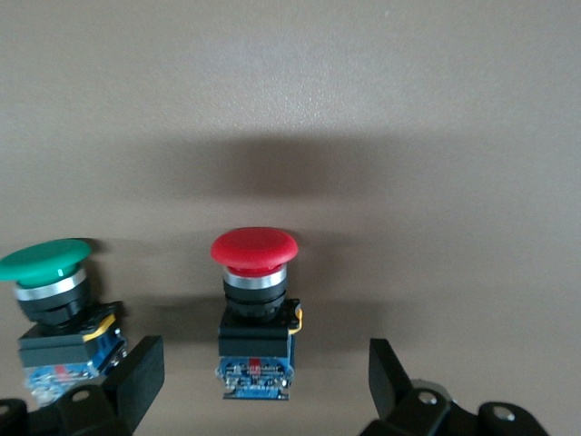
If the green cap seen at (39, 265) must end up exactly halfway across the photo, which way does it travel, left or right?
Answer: Right.
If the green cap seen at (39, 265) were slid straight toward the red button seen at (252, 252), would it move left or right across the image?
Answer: Right.
